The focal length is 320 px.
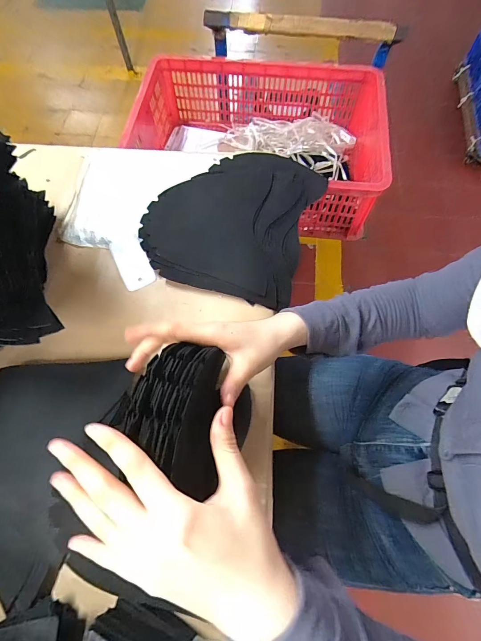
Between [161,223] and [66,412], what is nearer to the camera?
[66,412]

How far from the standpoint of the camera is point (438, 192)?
4.812 ft

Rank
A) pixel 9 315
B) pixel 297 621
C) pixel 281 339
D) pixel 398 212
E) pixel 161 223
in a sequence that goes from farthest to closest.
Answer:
pixel 398 212
pixel 161 223
pixel 9 315
pixel 281 339
pixel 297 621

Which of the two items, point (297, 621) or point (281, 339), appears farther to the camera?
point (281, 339)

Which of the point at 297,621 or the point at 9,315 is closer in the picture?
the point at 297,621

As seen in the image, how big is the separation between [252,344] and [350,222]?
59.9cm

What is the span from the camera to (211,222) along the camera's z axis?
54.0cm

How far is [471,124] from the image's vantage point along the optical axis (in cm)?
150.5

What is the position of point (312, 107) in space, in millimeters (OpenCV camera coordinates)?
(205, -605, 913)

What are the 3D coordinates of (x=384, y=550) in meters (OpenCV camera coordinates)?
(0.201, 0.321, 0.449)

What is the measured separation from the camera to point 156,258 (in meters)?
0.524

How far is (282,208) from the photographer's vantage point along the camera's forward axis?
559mm

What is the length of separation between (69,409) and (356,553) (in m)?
0.457

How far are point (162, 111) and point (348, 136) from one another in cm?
53.5

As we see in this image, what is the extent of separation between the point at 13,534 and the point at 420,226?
171.9 centimetres

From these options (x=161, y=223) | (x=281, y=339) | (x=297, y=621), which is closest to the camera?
(x=297, y=621)

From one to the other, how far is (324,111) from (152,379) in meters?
0.969

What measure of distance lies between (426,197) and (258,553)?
66.28 inches

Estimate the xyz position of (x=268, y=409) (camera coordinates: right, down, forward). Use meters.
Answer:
(0.040, 0.125, 0.455)

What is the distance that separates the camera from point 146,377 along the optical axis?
0.820ft

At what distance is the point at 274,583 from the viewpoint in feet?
0.646

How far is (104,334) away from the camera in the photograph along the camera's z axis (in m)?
0.508

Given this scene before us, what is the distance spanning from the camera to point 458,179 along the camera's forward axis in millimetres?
1454
